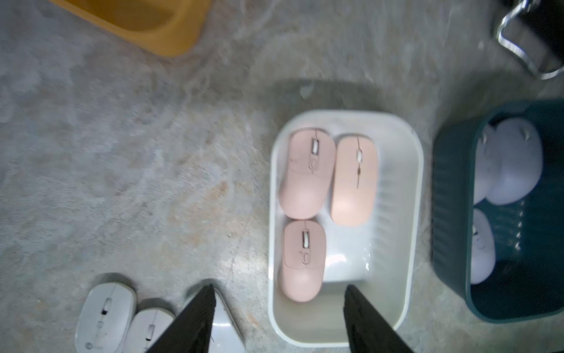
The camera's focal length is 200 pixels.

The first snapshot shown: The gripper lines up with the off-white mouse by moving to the left.
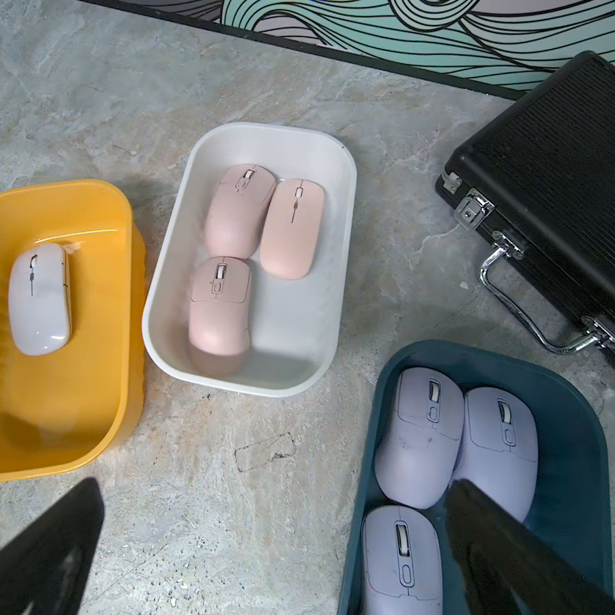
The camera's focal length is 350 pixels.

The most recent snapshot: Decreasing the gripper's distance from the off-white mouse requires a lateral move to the left.
